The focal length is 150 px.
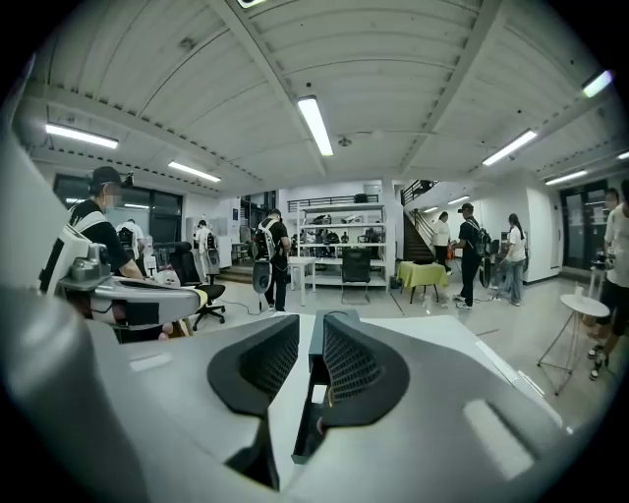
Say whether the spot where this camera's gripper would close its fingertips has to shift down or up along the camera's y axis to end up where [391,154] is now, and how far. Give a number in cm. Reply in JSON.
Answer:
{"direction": "up", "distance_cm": 200.3}

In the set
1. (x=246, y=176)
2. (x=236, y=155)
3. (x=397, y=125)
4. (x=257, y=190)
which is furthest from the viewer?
(x=257, y=190)

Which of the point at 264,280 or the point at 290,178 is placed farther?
the point at 290,178

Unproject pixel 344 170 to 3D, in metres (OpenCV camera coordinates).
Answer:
(0.820, -1.958, 3.557)

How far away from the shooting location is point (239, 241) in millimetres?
5492

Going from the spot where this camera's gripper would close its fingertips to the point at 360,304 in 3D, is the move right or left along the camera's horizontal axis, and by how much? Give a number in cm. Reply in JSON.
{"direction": "right", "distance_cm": 83.9}

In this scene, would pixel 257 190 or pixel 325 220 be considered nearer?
pixel 325 220

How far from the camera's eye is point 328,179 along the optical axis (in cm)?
373.0

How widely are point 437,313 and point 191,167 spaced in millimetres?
4998

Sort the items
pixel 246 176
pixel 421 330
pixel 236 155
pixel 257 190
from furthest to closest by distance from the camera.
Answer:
pixel 257 190, pixel 246 176, pixel 236 155, pixel 421 330

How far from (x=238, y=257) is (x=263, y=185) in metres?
2.891

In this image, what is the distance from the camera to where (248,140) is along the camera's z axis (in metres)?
2.180

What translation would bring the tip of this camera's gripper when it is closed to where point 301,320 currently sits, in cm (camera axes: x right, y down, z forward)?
(-4.2, 26.3, 47.8)

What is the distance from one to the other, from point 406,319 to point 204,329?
7.419 feet

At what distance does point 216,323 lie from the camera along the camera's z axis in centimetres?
174.8

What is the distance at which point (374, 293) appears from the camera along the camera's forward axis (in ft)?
9.416

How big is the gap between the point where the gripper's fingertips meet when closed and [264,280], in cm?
197.9

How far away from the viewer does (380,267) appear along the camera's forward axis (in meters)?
3.626

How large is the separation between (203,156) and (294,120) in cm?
193.4

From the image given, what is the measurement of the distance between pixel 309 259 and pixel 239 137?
257.2 centimetres

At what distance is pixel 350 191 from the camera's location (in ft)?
17.207

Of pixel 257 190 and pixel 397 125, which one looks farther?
pixel 257 190

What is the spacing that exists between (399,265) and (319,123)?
2.868m

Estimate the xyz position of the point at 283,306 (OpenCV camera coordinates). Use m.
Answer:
(-0.461, 0.950, 2.224)

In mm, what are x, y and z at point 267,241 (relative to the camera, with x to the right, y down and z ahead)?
(-616, -66, 1982)

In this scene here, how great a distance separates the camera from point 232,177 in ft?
11.826

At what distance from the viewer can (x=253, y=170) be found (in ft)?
11.006
